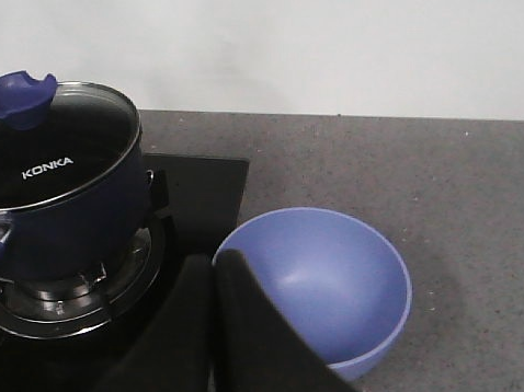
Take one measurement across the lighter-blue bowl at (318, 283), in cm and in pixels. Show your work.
Actual size ≈ 14.7 cm
Opposite edges: (260, 215), (396, 337)
Size in pixels = √((396 − 260)² + (337 − 215)²) = 183 px
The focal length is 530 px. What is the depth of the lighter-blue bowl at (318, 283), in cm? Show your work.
Distance = focal length × actual size ÷ size in pixels = 530 × 14.7 ÷ 183 = 42.6 cm
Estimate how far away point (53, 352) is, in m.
0.450
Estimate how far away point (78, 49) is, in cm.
69.5
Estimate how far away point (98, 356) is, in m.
0.443
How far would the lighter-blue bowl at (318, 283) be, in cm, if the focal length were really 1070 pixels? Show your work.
Distance = focal length × actual size ÷ size in pixels = 1070 × 14.7 ÷ 183 = 86.0 cm
